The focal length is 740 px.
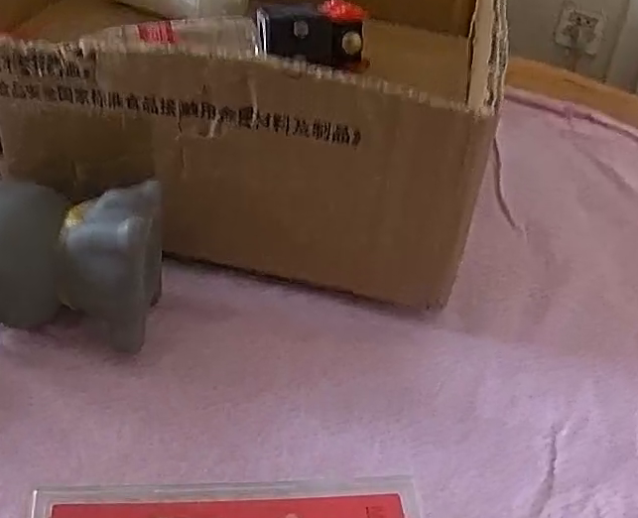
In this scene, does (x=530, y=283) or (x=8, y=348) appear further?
(x=530, y=283)

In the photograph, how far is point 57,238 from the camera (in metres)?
0.200

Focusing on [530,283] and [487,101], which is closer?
[487,101]

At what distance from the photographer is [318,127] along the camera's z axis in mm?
205

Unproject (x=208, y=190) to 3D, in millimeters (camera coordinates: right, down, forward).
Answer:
(-33, -21, 225)

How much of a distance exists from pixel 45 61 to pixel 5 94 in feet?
0.068

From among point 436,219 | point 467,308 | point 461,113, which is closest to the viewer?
point 461,113

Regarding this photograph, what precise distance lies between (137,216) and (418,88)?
0.190 meters

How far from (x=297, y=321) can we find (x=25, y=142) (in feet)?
0.348

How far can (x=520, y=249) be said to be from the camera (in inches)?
11.09

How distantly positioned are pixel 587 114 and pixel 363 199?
0.735ft

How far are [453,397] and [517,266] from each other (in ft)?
0.248

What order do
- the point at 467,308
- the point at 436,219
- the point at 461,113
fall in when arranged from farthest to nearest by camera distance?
1. the point at 467,308
2. the point at 436,219
3. the point at 461,113

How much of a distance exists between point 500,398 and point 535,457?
0.023 m

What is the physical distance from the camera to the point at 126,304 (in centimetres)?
20.3

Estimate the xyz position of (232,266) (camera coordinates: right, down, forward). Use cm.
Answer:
(-2.8, 0.2, 24.4)

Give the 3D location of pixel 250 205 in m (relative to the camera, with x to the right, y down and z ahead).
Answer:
(-0.021, -0.016, 0.226)

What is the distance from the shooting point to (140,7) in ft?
1.273

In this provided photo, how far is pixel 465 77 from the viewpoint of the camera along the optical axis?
366 millimetres

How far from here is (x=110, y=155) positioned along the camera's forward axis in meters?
0.224

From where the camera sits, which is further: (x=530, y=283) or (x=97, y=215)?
(x=530, y=283)

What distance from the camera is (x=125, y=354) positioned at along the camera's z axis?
0.215 meters

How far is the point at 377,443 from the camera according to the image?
202 mm
